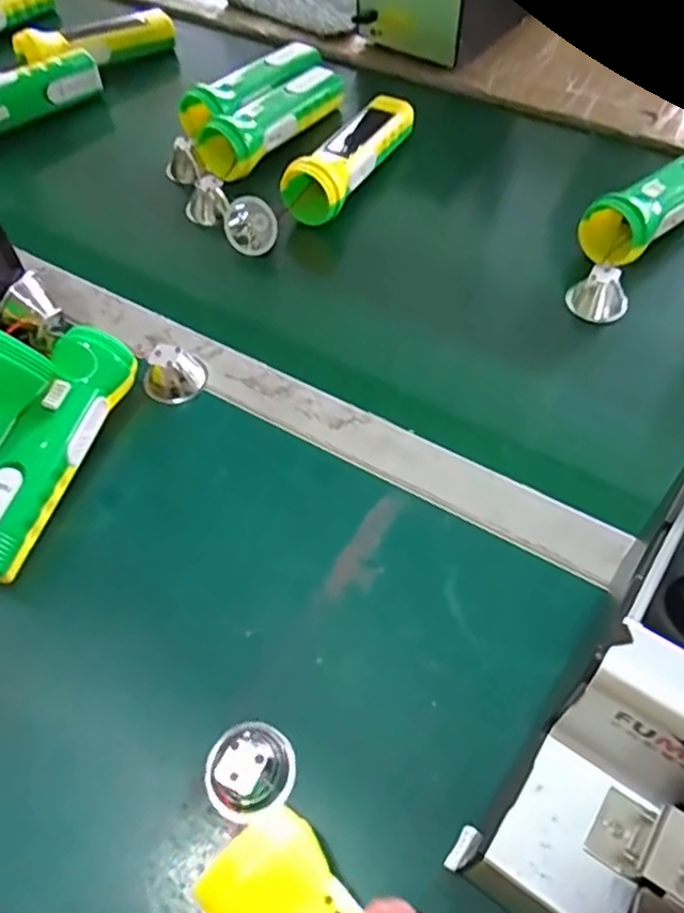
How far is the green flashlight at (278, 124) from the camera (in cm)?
64.3
